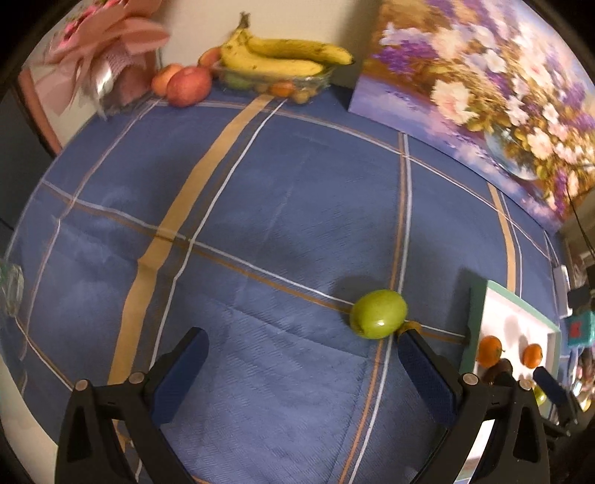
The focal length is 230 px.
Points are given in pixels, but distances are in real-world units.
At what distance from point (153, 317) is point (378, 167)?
29.7 cm

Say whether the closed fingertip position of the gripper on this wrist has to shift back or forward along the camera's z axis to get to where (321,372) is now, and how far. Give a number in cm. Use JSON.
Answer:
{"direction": "forward", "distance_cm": 4.2}

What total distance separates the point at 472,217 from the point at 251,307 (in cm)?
31.3

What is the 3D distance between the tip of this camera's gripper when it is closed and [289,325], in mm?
56

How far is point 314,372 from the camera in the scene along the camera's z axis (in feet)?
0.563

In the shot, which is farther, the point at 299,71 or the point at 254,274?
the point at 299,71

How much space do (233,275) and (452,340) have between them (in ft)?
0.757

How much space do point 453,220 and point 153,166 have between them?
0.388 metres

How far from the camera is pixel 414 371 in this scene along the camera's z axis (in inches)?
3.35

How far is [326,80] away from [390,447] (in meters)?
0.478

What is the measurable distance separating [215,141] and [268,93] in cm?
14.3

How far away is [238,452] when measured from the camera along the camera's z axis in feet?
0.448

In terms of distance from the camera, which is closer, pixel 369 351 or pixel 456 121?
pixel 369 351

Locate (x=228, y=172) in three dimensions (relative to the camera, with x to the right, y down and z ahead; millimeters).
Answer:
(-79, -97, 227)

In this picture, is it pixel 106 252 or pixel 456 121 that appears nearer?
pixel 106 252

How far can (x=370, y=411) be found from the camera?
0.164 metres

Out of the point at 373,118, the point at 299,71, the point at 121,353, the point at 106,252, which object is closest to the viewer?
the point at 121,353

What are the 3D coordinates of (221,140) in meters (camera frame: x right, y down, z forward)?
(-0.099, -0.151, 0.244)

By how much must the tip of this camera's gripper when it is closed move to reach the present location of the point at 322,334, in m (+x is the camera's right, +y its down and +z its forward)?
(0.018, 0.026, 0.053)

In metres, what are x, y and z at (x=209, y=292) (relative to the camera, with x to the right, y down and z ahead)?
(-0.077, 0.026, 0.183)

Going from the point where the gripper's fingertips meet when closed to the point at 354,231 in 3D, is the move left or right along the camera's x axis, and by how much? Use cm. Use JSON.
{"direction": "right", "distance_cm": 5.4}

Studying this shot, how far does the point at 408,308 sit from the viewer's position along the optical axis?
0.201 meters

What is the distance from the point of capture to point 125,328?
0.159 m

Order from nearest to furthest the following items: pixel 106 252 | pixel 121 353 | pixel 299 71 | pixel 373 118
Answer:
pixel 121 353 → pixel 106 252 → pixel 299 71 → pixel 373 118

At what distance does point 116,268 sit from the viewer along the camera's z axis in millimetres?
175

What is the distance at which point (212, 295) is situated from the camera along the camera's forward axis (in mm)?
182

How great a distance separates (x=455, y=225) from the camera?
0.244 meters
